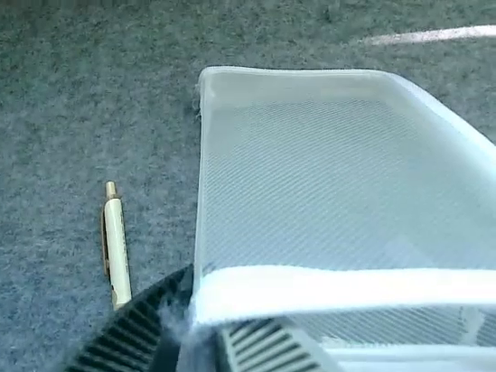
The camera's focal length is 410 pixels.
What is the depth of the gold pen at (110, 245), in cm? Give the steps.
Physical span ≈ 1.4 cm
Opposite edges: (102, 246), (125, 244)
Apparent span = sqrt((125 - 102)^2 + (246 - 244)^2) = 23 px
Distance = focal length * physical span / apparent span = 410 * 1.4 / 23 = 25.0 cm
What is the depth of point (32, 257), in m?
0.242
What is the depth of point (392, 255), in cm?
21.5
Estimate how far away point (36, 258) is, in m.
0.242
